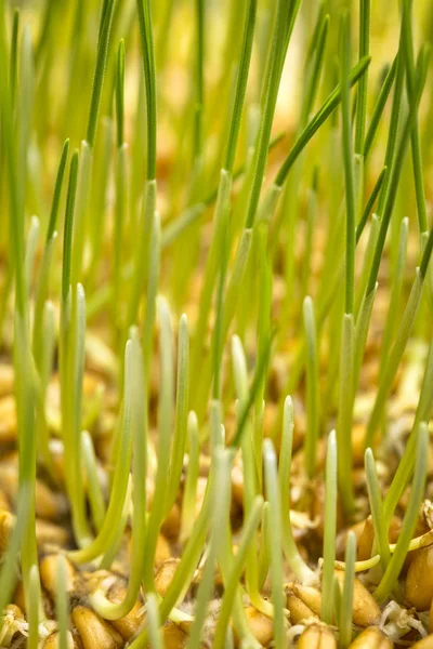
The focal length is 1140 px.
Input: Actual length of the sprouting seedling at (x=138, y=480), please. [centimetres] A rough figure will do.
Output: It's about 3 cm long.
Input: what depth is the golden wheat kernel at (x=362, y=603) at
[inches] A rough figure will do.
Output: The golden wheat kernel at (x=362, y=603) sits about 5 in away.
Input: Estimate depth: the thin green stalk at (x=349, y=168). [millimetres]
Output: Its depth is about 106 mm.
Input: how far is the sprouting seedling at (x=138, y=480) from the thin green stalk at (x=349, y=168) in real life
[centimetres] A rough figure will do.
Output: The distance is about 4 cm.
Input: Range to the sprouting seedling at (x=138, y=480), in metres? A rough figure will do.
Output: The sprouting seedling at (x=138, y=480) sits about 0.11 m away.
